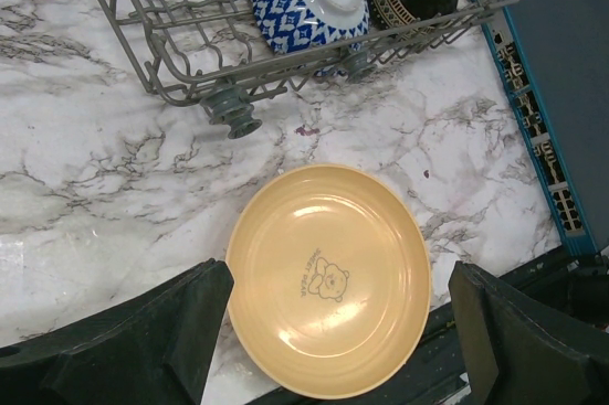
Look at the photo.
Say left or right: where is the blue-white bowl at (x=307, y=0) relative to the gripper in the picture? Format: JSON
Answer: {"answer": "left"}
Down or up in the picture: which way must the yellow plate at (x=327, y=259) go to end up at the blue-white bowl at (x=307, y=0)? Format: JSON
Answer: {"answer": "up"}
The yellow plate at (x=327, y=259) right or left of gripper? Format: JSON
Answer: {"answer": "left"}
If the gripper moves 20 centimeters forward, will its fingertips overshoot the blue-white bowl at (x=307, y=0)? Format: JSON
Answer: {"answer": false}
